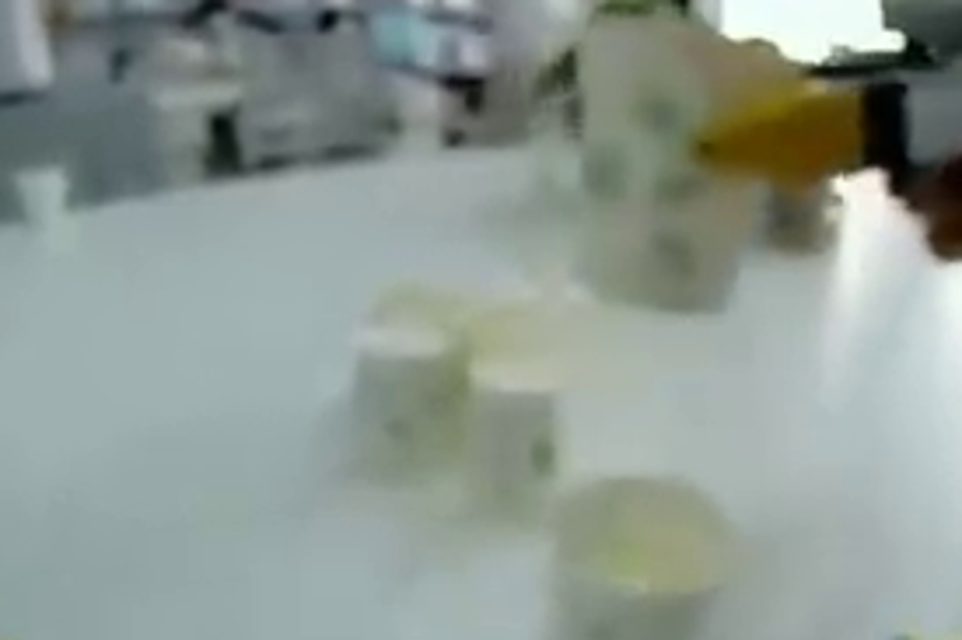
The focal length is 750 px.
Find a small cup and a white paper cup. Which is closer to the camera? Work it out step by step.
Small cup: pixel (512, 389), depth ~ 36.9 cm
White paper cup: pixel (641, 547), depth ~ 26.4 cm
Comparison: 26.4 < 36.9
Answer: white paper cup
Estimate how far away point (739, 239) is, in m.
0.213
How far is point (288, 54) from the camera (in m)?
2.997
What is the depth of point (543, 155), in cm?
110.5
